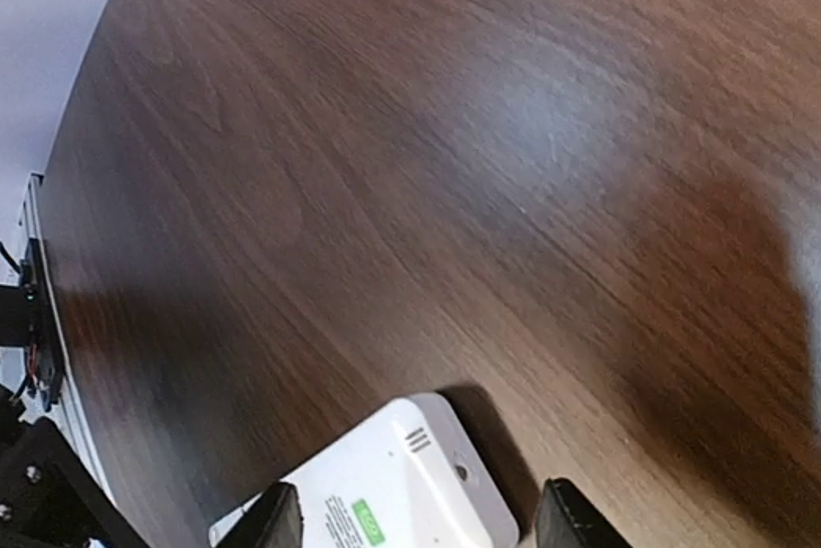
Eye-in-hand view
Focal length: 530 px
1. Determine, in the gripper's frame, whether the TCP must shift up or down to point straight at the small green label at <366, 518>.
Down.
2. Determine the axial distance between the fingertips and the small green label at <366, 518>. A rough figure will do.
About 3 cm.
